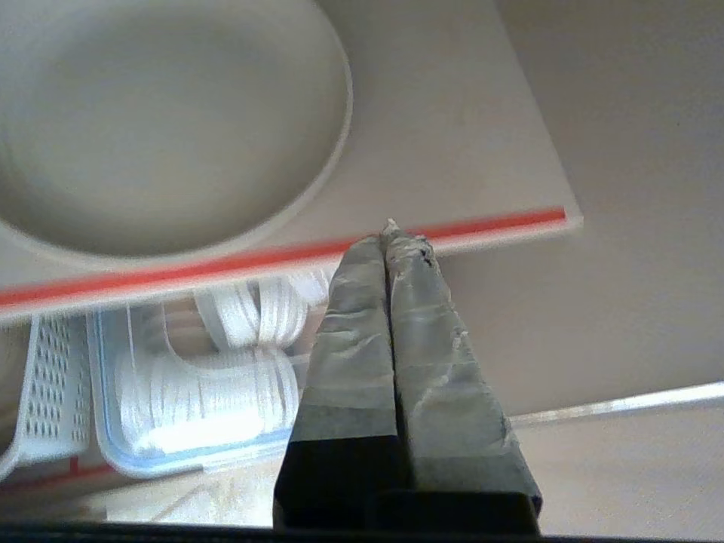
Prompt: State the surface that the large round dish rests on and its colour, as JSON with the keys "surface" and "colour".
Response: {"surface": "shelf", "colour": "white"}

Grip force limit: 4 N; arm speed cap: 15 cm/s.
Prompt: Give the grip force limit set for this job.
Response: 4 N

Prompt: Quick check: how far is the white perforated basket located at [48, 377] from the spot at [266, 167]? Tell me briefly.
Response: Looks like 13.9 inches.

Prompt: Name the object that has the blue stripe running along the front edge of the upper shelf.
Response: The stripe on the shelf edge is red, not blue.

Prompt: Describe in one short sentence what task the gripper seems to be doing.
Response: The gripper seems to be reaching toward a shelf that holds a round pale dish, perhaps to pick something up or place it.

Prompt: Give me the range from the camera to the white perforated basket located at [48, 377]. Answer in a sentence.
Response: I'd estimate 17.6 inches.

